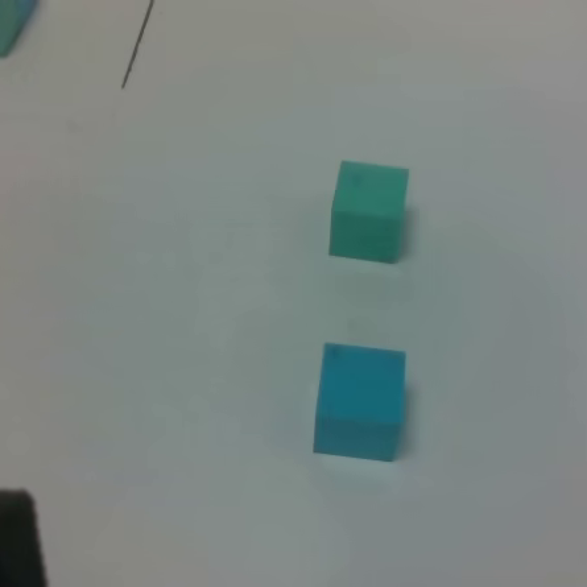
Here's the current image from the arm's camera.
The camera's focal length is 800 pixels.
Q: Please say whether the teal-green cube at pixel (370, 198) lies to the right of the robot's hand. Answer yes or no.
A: yes
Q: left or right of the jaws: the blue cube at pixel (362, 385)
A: right
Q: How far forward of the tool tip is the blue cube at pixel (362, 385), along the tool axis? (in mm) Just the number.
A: 246
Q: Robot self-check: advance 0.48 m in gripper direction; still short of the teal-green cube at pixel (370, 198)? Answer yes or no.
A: no
